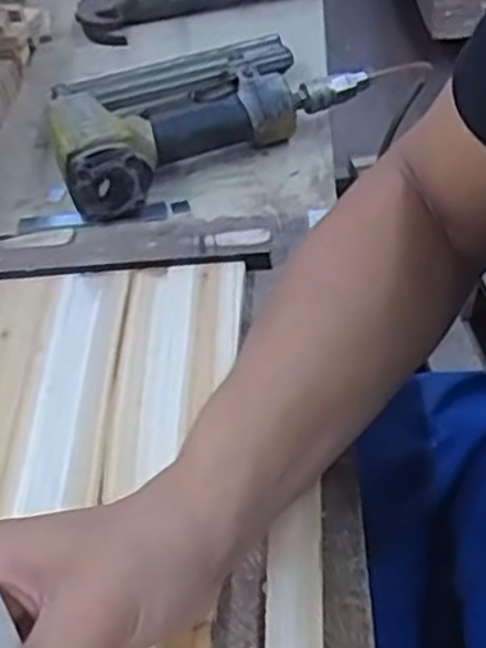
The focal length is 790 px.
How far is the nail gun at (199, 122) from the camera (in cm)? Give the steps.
Edges: (56, 161), (369, 84)
Actual size ≈ 26.8 cm
Apparent size = sqrt((369 - 56)^2 + (161 - 84)^2) = 322 px
Distance from the camera = focal length * actual size / apparent size = 790 * 26.8 / 322 = 65.8 cm
